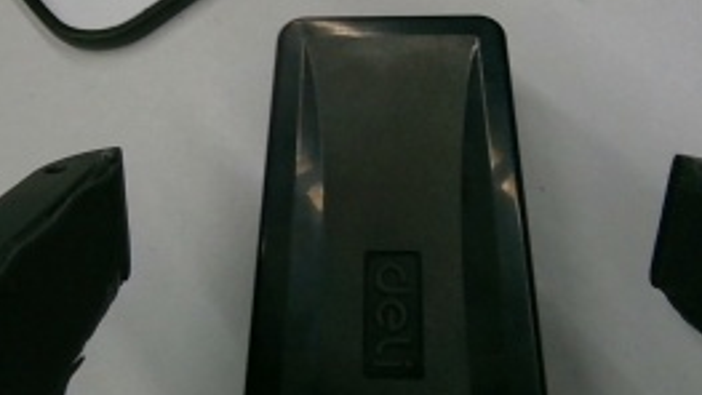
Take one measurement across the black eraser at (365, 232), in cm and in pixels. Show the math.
Real span ≈ 4.8 cm
Opposite edges: (260, 232), (527, 232)
Apparent span = 527 - 260 = 267 px
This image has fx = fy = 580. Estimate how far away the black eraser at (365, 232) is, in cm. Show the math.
Depth = focal length * real span / apparent span = 580 * 4.8 / 267 = 10.4 cm
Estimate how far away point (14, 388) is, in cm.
6.1
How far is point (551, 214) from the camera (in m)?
0.132
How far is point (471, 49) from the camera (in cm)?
12.0
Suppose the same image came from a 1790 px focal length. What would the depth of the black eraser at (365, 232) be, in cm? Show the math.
Depth = focal length * real span / apparent span = 1790 * 4.8 / 267 = 32.2 cm
